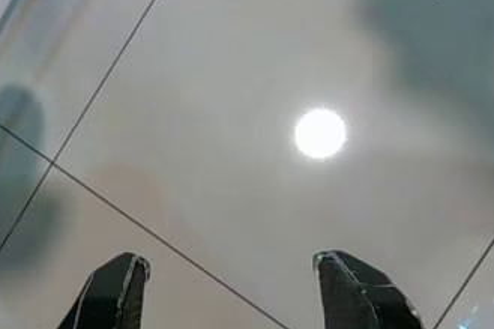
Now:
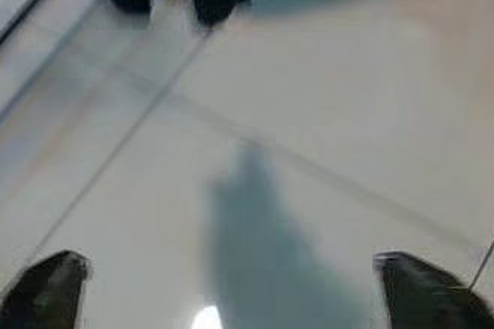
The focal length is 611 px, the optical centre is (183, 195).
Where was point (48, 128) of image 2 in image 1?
out of view
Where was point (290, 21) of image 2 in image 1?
out of view
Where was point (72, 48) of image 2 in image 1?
out of view
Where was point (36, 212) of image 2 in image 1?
out of view
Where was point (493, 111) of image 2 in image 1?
out of view
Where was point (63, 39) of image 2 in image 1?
out of view
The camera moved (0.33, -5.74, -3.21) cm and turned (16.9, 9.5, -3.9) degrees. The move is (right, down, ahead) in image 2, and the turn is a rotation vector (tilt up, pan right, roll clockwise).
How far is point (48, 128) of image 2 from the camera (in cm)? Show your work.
Same point in image 1: out of view, so can't triangulate
Estimated depth ≈ 98.0 cm
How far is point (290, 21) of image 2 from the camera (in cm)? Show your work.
Same point in image 1: out of view, so can't triangulate
Estimated depth ≈ 101.0 cm
